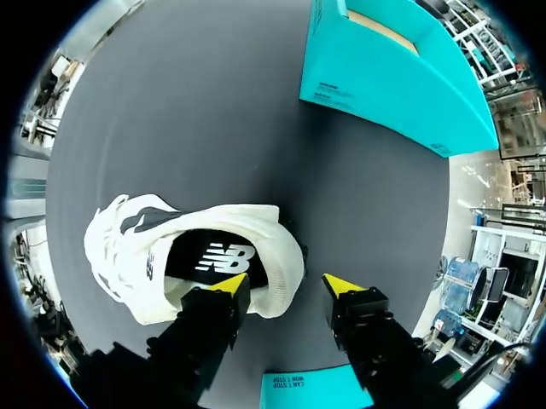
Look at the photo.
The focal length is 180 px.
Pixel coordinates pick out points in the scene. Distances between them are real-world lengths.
Pixel (293, 336) and pixel (386, 199) sit about 24.0 centimeters from each other.
Seen from the camera, of pixel (142, 151) and pixel (184, 283) the further one is pixel (142, 151).
The straight-line distance between pixel (338, 175) and pixel (349, 156) is 3.1 centimeters.
The distance of pixel (412, 248) from pixel (142, 151) is about 42.8 centimeters.
Along the camera's viewing axis, pixel (349, 156) is 21.3 centimeters out.
Looking through the camera, pixel (338, 175) is about 21.2 centimeters away.
